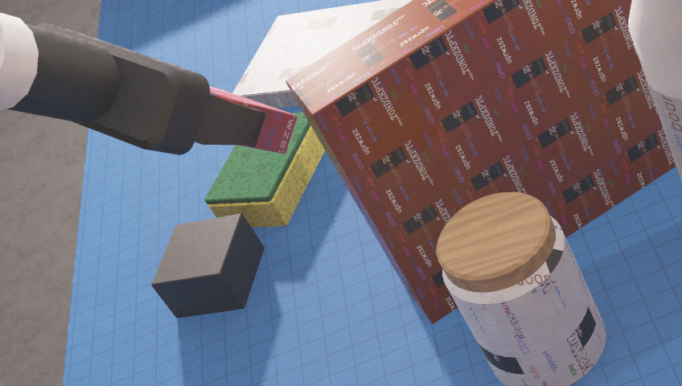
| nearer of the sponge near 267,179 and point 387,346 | point 387,346 |
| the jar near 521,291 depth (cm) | 73.3 |
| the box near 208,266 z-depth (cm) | 97.0 |
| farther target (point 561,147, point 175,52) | point 175,52 |
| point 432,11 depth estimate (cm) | 78.9 |
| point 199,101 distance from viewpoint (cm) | 71.3 |
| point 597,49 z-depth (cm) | 81.7 |
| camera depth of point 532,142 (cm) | 83.5 |
